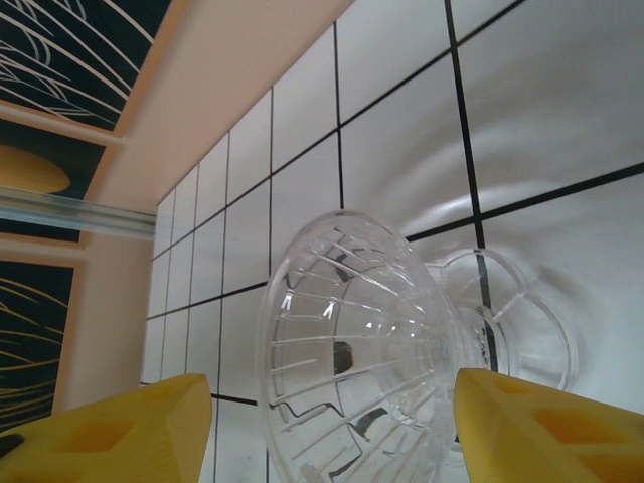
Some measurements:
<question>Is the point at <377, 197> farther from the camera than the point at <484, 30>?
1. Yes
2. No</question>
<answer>1. Yes</answer>
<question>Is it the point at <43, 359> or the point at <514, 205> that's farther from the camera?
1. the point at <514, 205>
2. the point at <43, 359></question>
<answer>2. the point at <43, 359></answer>
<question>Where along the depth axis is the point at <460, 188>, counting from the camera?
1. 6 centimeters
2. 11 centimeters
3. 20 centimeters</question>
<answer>3. 20 centimeters</answer>
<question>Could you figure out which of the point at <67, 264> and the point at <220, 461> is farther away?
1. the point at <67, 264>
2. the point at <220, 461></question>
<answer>1. the point at <67, 264></answer>
